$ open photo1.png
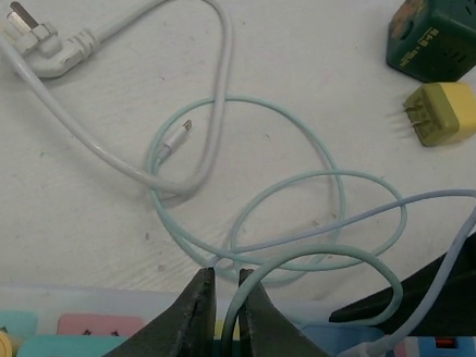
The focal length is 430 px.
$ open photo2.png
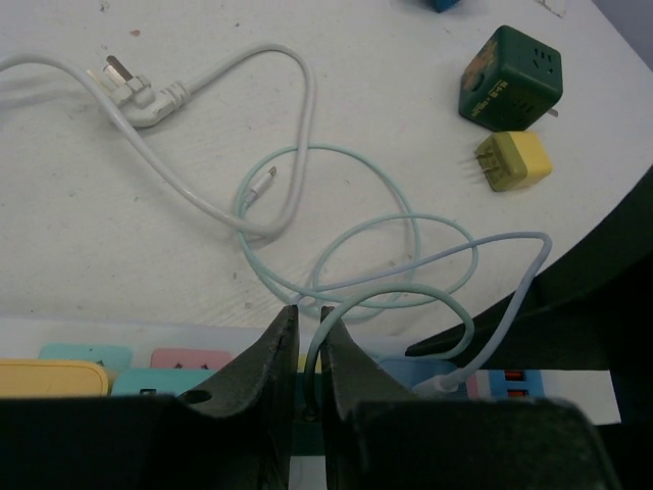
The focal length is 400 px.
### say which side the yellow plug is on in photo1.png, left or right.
Right

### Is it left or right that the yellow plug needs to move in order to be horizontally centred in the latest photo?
Left

